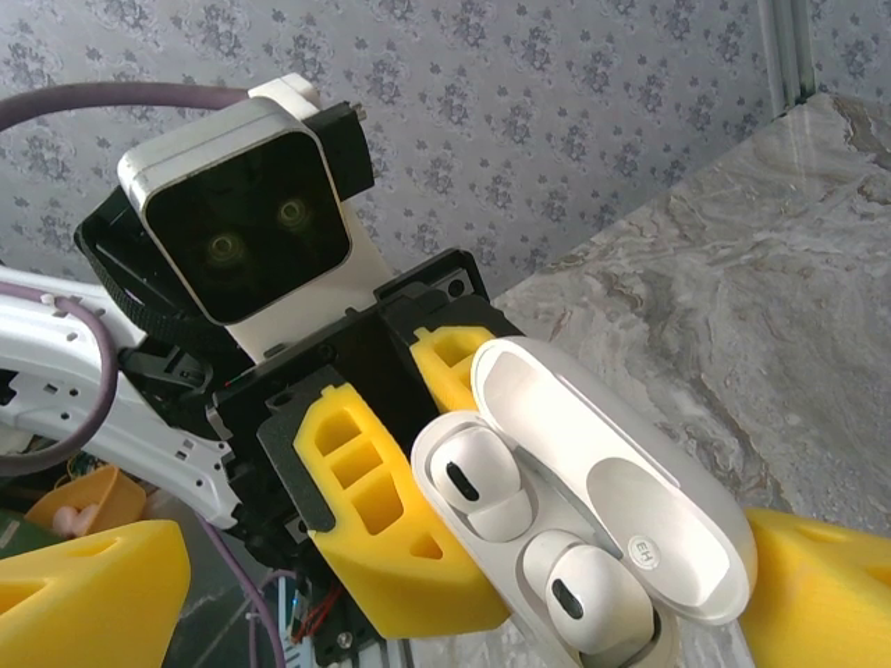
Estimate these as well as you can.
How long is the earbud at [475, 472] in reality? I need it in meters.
0.020 m
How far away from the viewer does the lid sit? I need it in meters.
0.079 m
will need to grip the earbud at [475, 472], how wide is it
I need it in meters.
0.013 m
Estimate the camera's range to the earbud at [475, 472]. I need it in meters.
0.091 m
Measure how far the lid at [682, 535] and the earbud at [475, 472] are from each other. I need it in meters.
0.033 m
